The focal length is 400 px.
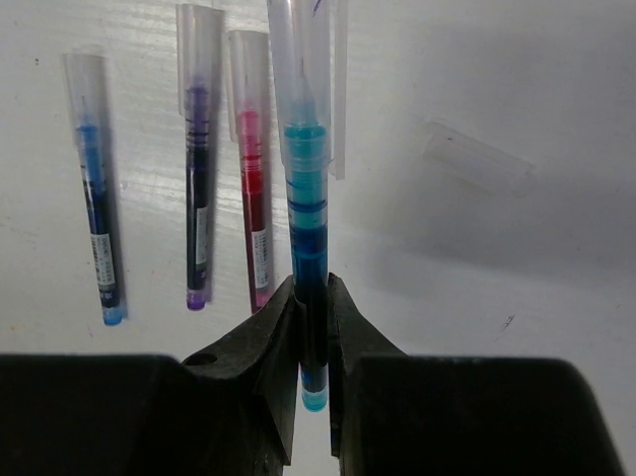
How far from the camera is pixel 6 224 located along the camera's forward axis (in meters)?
0.223

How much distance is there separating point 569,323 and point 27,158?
0.273 metres

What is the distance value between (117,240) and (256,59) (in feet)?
0.395

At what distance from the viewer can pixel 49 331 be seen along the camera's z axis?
9.87 inches

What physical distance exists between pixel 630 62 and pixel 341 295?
0.129 metres

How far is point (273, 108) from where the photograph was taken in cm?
16.6

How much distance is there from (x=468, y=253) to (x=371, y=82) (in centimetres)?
8.3

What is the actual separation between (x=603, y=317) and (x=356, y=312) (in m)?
0.134

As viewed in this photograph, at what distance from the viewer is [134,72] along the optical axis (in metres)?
0.173

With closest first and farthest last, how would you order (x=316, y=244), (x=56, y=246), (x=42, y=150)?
1. (x=316, y=244)
2. (x=42, y=150)
3. (x=56, y=246)

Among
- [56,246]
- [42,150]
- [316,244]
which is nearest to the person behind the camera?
[316,244]

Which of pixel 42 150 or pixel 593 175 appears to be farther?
pixel 42 150

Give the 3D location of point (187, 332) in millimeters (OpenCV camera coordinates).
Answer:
(-74, 53, 226)

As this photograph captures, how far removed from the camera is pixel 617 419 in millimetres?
191

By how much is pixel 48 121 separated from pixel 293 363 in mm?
184

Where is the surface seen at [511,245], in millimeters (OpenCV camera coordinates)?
(83, 3, 168)

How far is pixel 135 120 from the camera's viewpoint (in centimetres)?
18.2

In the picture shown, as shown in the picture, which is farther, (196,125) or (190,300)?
(190,300)

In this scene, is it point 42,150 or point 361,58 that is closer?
point 361,58

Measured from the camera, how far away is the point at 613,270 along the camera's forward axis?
0.534 feet

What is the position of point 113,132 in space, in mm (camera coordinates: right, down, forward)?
(-95, -49, 186)

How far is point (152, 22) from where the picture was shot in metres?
0.163

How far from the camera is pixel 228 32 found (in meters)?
0.158
